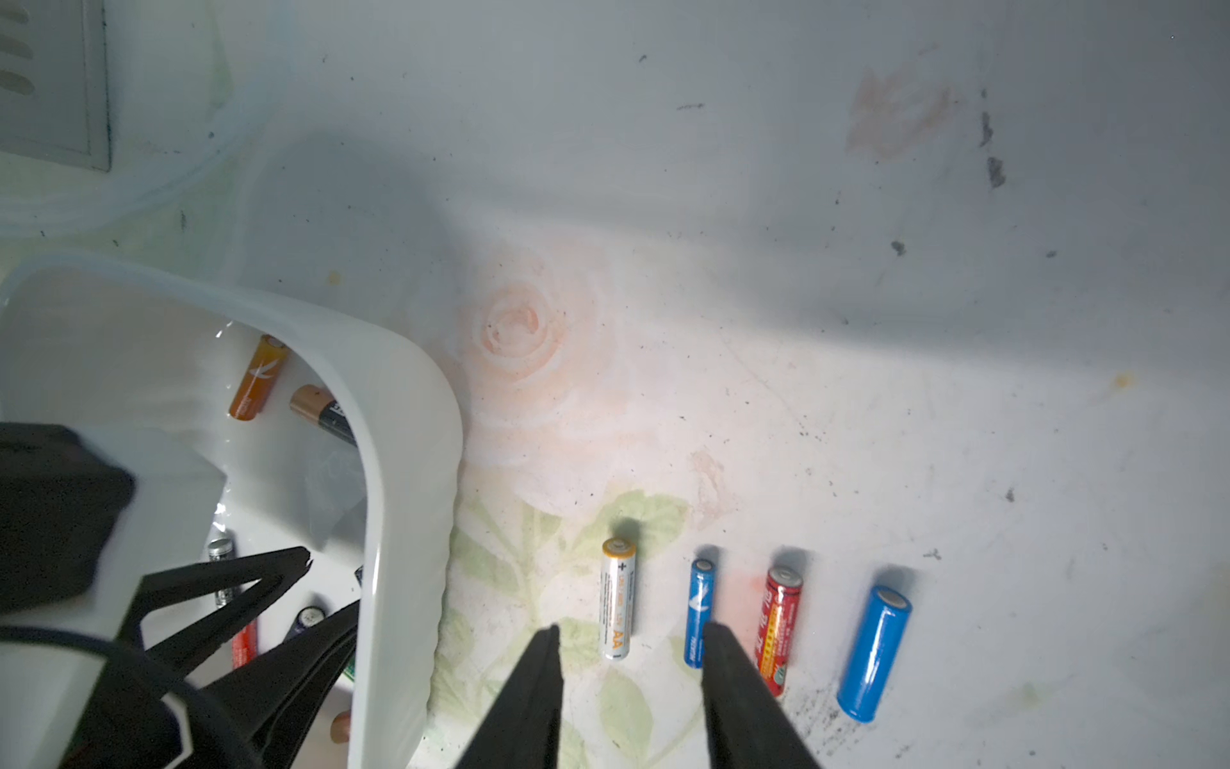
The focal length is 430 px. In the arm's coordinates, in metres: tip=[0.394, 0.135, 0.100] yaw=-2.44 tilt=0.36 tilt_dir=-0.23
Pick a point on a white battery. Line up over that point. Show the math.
White battery: at (617, 583)
Spot straight below the gripper: (667, 484)
Offset right in the image: about -0.019 m
Offset up in the image: about -0.038 m
Image right, in the arm's axes = (cos(yaw), sin(yaw)) = (cos(-2.44), sin(-2.44)) = (-0.764, -0.645)
Image up, in the arm's axes = (-sin(yaw), cos(yaw)) = (0.645, -0.764)
Move = offset right * image right + offset up * image up = -0.019 * (-0.764, -0.645) + (-0.038) * (0.645, -0.764) = (-0.010, 0.041) m
Goal = tip + move = (0.394, 0.135) + (-0.010, 0.041) = (0.384, 0.176) m
Length of the move = sqrt((-0.010)^2 + 0.041^2) = 0.042 m
Lined up to begin with (within 0.02 m)? 0.042 >= 0.02, so no
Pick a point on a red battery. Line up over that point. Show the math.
Red battery: at (783, 586)
Spot straight below the gripper: (667, 484)
Offset right in the image: about 0.047 m
Offset up in the image: about -0.032 m
Image right, in the arm's axes = (cos(yaw), sin(yaw)) = (cos(-2.44), sin(-2.44)) = (-0.764, -0.645)
Image up, in the arm's axes = (-sin(yaw), cos(yaw)) = (0.645, -0.764)
Move = offset right * image right + offset up * image up = 0.047 * (-0.764, -0.645) + (-0.032) * (0.645, -0.764) = (-0.057, -0.006) m
Goal = tip + move = (0.394, 0.135) + (-0.057, -0.006) = (0.337, 0.129) m
Length of the move = sqrt((-0.057)^2 + (-0.006)^2) = 0.057 m
Lined up to begin with (within 0.02 m)? 0.057 >= 0.02, so no
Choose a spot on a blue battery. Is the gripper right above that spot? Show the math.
Blue battery: at (886, 618)
Spot straight below the gripper: (667, 484)
Offset right in the image: about 0.083 m
Offset up in the image: about -0.038 m
Image right, in the arm's axes = (cos(yaw), sin(yaw)) = (cos(-2.44), sin(-2.44)) = (-0.764, -0.645)
Image up, in the arm's axes = (-sin(yaw), cos(yaw)) = (0.645, -0.764)
Move = offset right * image right + offset up * image up = 0.083 * (-0.764, -0.645) + (-0.038) * (0.645, -0.764) = (-0.088, -0.025) m
Goal = tip + move = (0.394, 0.135) + (-0.088, -0.025) = (0.306, 0.110) m
Length of the move = sqrt((-0.088)^2 + (-0.025)^2) = 0.091 m
Lined up (within 0.02 m)? 0.091 >= 0.02, so no
